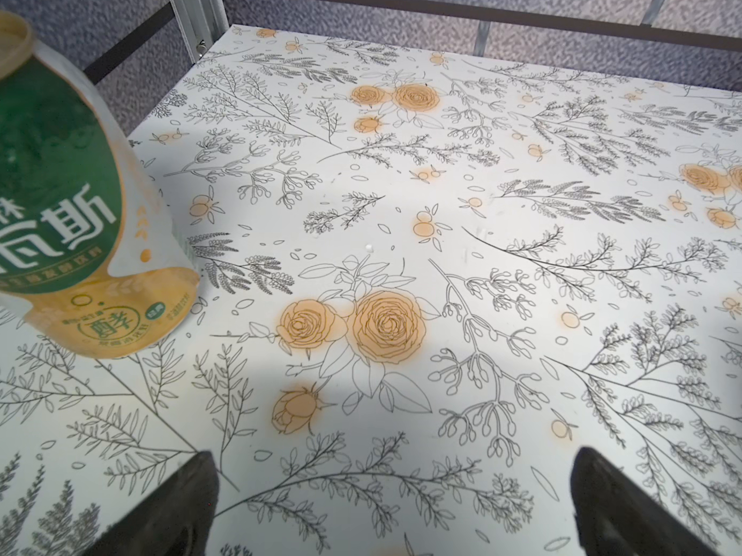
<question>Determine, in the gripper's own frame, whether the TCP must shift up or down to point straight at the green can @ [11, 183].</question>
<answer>The gripper should go up.</answer>
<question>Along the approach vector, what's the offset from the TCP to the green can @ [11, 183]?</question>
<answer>1.3 inches from the fingertips.</answer>
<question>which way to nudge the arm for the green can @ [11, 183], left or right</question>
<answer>left</answer>
